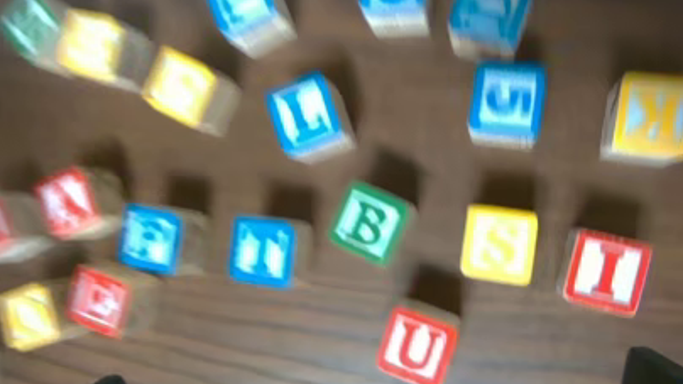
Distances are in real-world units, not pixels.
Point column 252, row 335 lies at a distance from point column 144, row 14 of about 19cm.
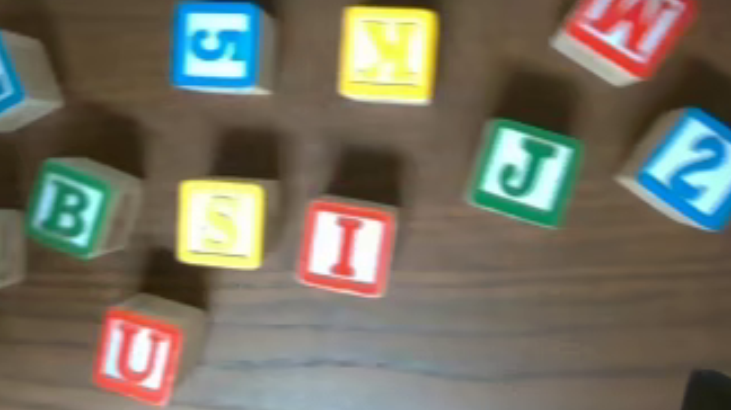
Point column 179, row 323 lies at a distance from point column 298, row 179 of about 7cm.
